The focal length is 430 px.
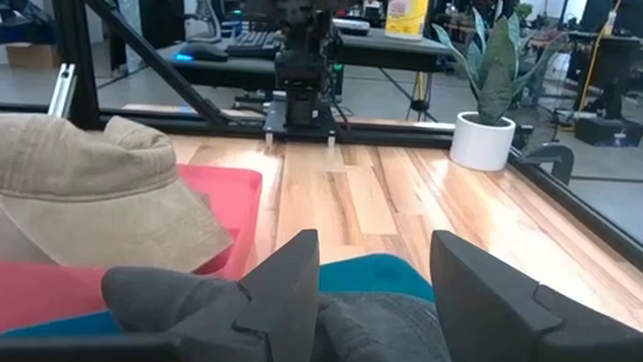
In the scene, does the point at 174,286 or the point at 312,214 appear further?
the point at 312,214

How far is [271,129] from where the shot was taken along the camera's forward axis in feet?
2.361

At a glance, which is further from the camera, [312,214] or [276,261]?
[312,214]

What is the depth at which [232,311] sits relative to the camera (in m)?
0.065

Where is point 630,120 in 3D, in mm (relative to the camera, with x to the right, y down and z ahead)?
(2627, -516, 3456)

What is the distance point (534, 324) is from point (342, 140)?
2.296ft

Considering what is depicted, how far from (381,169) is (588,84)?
3674mm

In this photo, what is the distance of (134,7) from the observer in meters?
3.587

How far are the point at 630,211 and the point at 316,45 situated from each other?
245.6cm

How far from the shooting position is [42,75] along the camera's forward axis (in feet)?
11.825

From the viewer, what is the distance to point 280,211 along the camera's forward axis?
51.5 centimetres

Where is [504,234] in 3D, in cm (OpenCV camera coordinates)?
(22.4, 6.5, 50.7)

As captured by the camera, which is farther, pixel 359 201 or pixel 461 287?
pixel 359 201

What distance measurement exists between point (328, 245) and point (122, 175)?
21.8 cm

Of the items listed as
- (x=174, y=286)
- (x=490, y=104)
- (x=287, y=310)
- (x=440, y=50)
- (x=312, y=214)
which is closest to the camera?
(x=287, y=310)

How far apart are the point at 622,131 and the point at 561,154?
3.372 meters

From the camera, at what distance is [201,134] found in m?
0.738

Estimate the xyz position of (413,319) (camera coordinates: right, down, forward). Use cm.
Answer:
(5.3, 8.0, 24.3)

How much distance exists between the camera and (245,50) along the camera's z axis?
1061 mm

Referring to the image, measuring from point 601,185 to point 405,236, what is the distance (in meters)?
2.748

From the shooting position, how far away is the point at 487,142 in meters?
0.670

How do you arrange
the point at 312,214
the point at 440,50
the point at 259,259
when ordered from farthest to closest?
the point at 440,50 → the point at 312,214 → the point at 259,259

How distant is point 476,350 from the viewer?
0.078m
